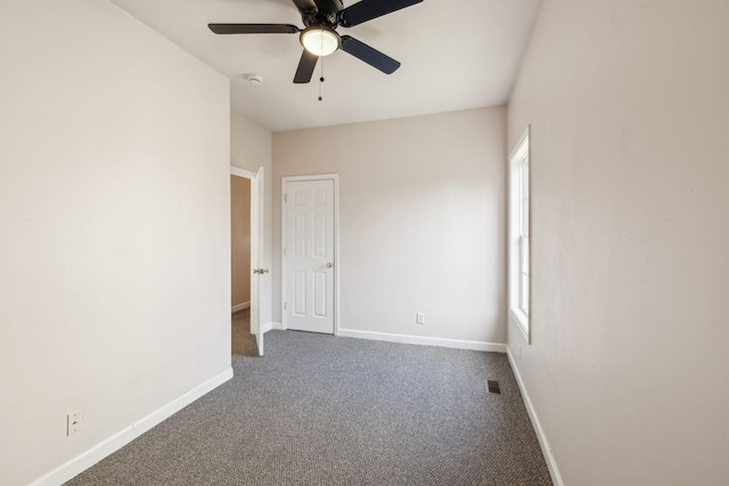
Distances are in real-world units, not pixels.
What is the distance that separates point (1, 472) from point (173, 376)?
92 cm

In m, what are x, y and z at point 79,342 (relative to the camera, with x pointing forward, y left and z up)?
(1.74, 1.58, -0.55)

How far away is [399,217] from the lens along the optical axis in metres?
3.77

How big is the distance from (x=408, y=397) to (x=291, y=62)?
2.88 metres

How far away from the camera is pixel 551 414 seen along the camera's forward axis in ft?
5.66

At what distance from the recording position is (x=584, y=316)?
129 centimetres

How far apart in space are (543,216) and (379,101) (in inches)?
82.7

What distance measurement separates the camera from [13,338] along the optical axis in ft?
4.84

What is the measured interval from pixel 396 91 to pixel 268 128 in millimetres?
1899

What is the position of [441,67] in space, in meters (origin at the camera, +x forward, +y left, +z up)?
(2.62, -0.64, 1.46)

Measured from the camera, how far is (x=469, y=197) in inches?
139

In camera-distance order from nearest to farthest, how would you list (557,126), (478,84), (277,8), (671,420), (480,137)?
1. (671,420)
2. (557,126)
3. (277,8)
4. (478,84)
5. (480,137)

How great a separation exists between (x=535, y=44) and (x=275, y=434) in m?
3.09

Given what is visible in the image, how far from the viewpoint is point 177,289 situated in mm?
2348

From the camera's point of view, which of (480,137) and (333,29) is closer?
(333,29)

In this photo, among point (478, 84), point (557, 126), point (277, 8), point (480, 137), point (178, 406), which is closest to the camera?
point (557, 126)

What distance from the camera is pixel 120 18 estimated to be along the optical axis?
6.33ft

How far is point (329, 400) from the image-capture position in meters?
2.51

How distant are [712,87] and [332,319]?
385 cm

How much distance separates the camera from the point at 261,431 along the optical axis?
210 cm

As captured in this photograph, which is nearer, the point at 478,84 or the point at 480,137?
the point at 478,84

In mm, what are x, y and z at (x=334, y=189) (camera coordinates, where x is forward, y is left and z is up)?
(4016, 385, 683)

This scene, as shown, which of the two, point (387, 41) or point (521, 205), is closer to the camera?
point (387, 41)
